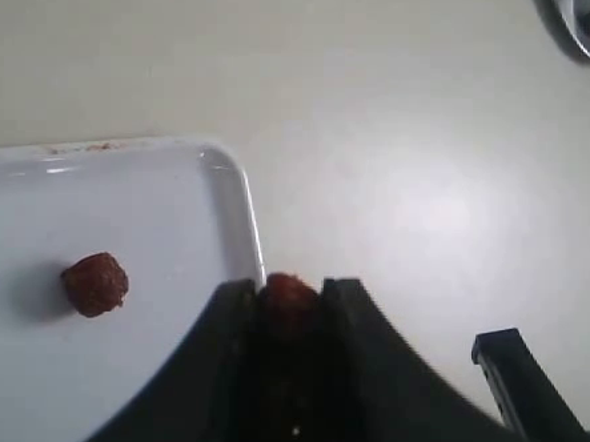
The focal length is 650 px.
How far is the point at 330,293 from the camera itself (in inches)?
4.35

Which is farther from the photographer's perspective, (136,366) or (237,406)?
(136,366)

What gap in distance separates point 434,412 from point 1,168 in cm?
25.9

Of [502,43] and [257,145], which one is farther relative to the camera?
[502,43]

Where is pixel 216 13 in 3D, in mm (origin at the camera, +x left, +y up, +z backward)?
(48, 127, -390)

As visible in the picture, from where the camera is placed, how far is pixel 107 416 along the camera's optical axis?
0.314m

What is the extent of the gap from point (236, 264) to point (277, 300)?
26.7cm

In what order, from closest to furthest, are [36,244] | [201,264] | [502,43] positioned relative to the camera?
[36,244]
[201,264]
[502,43]

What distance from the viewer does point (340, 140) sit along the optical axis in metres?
0.453

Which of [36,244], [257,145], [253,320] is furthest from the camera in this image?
[257,145]

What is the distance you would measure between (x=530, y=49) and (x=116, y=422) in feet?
2.235

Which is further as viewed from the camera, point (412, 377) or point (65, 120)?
point (65, 120)

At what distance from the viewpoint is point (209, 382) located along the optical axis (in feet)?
0.278

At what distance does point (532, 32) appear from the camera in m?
0.681

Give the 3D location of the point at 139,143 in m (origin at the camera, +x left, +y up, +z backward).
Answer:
(0.081, 0.040, -0.335)

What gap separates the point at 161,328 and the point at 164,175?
7.9 cm

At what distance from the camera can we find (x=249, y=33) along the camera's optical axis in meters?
0.407

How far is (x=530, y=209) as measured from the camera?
0.621 m

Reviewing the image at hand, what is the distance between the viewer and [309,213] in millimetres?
424

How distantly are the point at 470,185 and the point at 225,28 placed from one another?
0.267 metres

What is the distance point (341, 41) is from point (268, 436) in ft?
1.319

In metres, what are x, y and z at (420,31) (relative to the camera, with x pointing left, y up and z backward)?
(-0.105, 0.159, -0.541)

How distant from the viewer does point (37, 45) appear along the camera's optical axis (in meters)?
0.311
